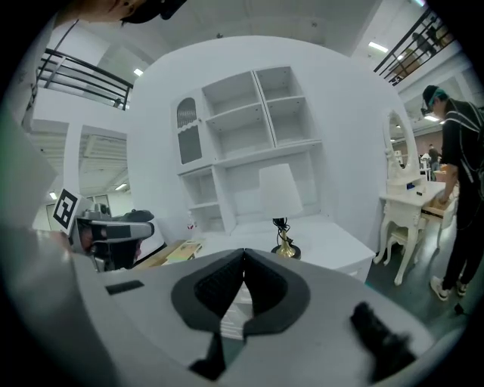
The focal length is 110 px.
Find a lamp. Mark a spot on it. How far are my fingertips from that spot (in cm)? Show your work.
Where the fingertips would meet: pixel (236, 246), depth ≈ 10.7 cm
Lamp: pixel (277, 192), depth ≈ 36.8 cm
Forward = object depth - fingertip depth = 36.8 - 10.7 = 26.1 cm
Right of the fingertips ≈ 12.1 cm
Down from the fingertips ≈ -5.4 cm
Total distance = sqrt(forward^2 + right^2 + down^2) = sqrt(26.1^2 + 12.1^2 + (-5.4)^2) = 29.3 cm
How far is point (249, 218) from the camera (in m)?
0.959
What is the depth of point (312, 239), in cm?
52.3
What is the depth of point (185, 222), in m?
1.109
